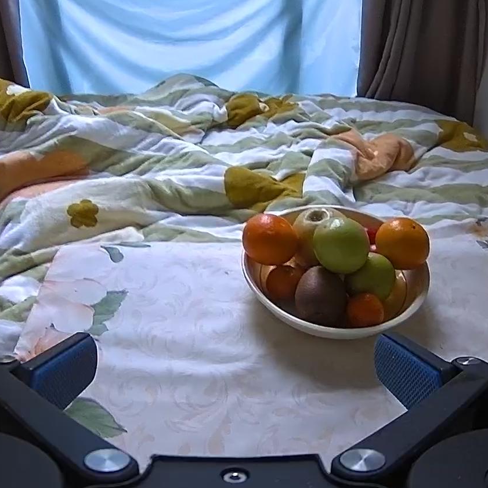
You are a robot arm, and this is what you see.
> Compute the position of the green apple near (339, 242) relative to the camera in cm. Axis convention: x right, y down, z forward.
(9.5, 0.4, 39.0)
